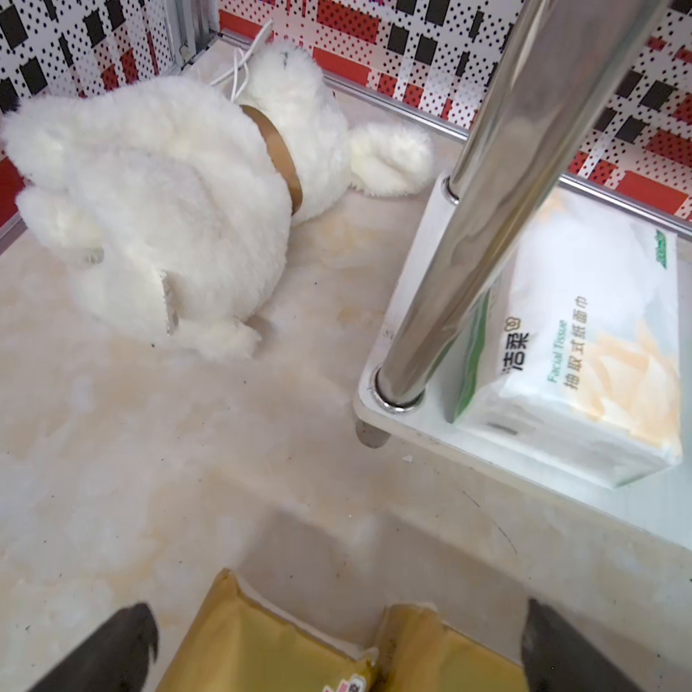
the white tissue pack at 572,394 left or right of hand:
right
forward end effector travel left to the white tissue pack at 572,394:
102 millimetres
